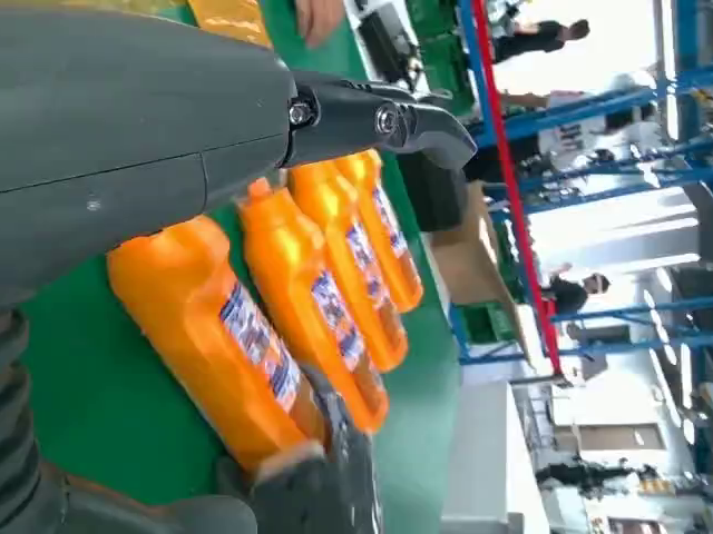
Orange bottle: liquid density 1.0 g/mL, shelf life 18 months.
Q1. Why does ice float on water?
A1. Ice floats because it is less dense than liquid water.

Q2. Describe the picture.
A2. A dark robot gripper reaches over a row of orange bottles on a green surface, with people and blue racks in a bright workspace behind.

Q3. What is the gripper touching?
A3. An orange bottle

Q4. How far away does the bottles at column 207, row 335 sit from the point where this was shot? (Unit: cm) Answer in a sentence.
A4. The distance from the camera to the bottles at column 207, row 335 is 30.2 centimeters.

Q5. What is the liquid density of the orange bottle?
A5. The liquid density is 1.0 g/mL.

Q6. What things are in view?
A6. Orange bottles, green table, robot gripper, cardboard box, green bins, blue and red racks, people

